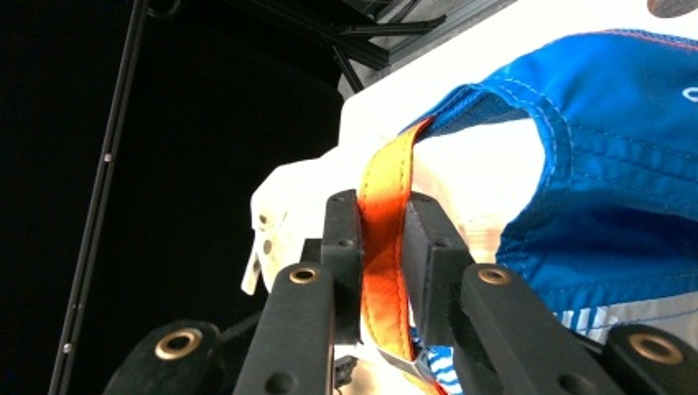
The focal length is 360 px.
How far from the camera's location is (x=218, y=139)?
1218 mm

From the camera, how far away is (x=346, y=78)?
1571mm

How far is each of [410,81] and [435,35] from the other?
1.021m

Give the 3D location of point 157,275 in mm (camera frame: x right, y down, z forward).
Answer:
(-585, 240, 1089)

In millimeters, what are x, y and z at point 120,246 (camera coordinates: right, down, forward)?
(-661, 142, 1034)

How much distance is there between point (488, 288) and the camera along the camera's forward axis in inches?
2.65

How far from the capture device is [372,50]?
1.581 metres

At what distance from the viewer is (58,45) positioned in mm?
940

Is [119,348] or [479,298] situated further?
[119,348]

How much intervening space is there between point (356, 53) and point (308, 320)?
1.618 meters

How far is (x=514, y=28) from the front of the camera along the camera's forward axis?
44.4cm

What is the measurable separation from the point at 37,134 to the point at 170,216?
388 millimetres

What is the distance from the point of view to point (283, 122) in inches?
54.44

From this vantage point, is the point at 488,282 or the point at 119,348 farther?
the point at 119,348

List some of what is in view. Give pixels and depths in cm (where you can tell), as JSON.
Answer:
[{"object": "blue cloth", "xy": [611, 188]}, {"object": "orange strap", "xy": [379, 247], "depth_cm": 11.4}]

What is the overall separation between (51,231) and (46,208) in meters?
0.062

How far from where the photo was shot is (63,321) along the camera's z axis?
94.9cm

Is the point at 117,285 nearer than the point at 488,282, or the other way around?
the point at 488,282
